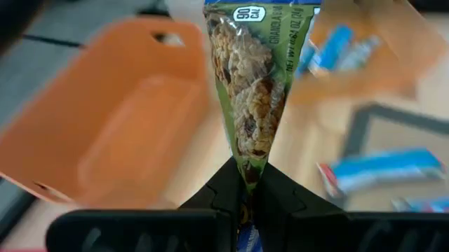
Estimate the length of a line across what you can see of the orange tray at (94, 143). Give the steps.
True size ≈ 20.8 cm
Edge pixels: (57, 77), (184, 149)
Size in pixels = √((184 - 57)² + (149 - 77)²) = 146 px
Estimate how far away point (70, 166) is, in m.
0.345
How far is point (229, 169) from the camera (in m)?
0.089
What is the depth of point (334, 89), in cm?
33.9
